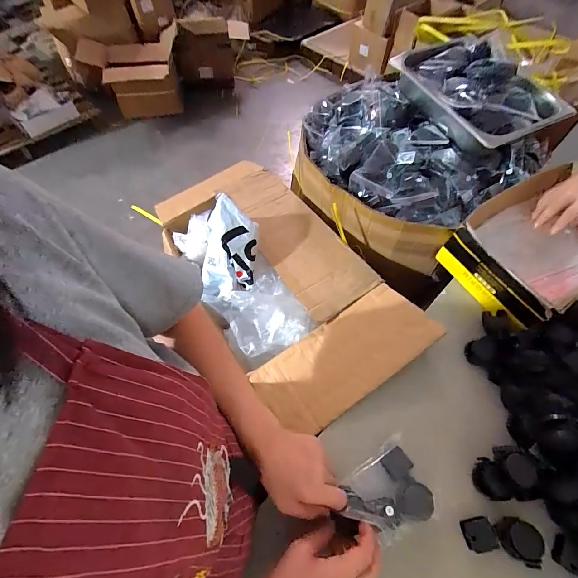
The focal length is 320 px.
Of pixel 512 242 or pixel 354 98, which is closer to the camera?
pixel 512 242

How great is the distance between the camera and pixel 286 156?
2176 millimetres

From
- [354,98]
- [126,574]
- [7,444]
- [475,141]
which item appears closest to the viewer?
[7,444]

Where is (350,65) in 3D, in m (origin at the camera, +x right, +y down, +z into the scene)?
(0.470, -1.716, 2.415)

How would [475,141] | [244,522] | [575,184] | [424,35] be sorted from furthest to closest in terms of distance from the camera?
[424,35] > [475,141] > [575,184] > [244,522]

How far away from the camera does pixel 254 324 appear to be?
0.671 meters

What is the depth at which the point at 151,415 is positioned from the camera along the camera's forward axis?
21.9 centimetres

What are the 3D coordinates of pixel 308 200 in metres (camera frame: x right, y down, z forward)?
(0.052, -0.231, 0.827)

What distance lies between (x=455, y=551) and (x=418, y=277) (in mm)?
503

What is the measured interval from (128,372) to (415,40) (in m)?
1.127

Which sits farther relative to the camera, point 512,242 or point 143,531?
point 512,242

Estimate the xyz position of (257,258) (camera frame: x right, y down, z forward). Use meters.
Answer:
(-0.070, -0.067, 0.705)

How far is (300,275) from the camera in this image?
665mm

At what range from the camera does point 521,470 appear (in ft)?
1.335

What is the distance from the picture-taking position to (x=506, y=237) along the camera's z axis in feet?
2.038

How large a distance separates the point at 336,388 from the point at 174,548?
0.342 m

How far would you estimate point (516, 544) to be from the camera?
1.304ft

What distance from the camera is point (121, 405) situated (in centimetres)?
20.3

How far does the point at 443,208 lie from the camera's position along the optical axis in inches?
25.45

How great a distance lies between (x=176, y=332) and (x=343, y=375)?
280mm

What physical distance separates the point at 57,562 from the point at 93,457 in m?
0.047

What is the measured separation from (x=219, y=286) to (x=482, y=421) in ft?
1.899

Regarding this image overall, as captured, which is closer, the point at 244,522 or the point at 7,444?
the point at 7,444
